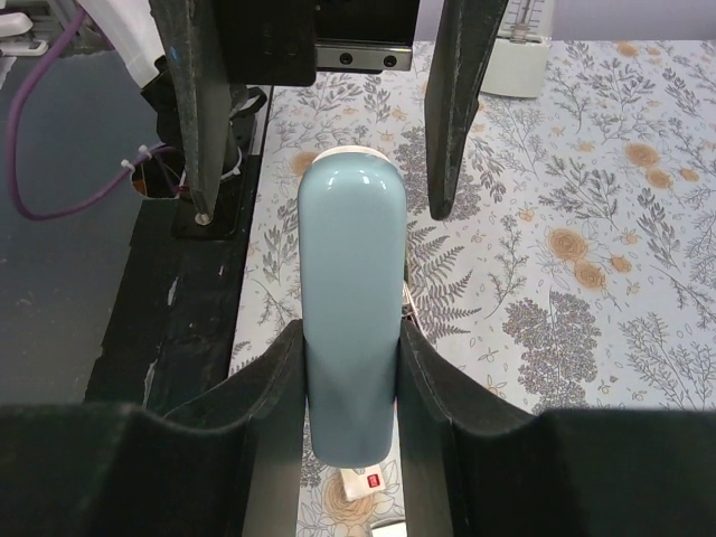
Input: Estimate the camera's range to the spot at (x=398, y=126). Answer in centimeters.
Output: About 55.7 cm.
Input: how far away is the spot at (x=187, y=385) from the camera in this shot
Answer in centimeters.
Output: About 38.4 cm from the camera.
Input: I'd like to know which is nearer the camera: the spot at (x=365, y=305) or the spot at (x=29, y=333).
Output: I'd say the spot at (x=365, y=305).
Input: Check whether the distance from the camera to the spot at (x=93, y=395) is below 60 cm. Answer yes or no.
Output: yes
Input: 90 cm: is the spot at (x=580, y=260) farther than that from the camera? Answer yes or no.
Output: no
